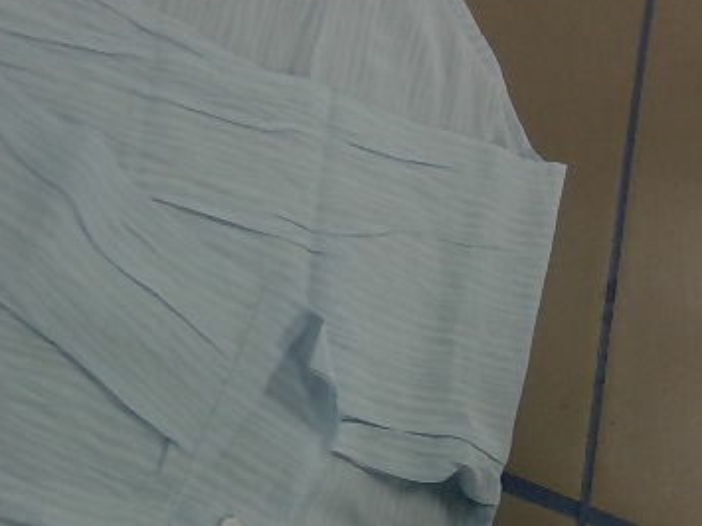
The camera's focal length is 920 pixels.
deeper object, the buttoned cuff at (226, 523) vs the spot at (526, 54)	the spot at (526, 54)
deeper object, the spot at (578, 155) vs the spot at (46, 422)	the spot at (578, 155)
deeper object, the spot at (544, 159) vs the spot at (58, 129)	the spot at (544, 159)
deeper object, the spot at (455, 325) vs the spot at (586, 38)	the spot at (586, 38)
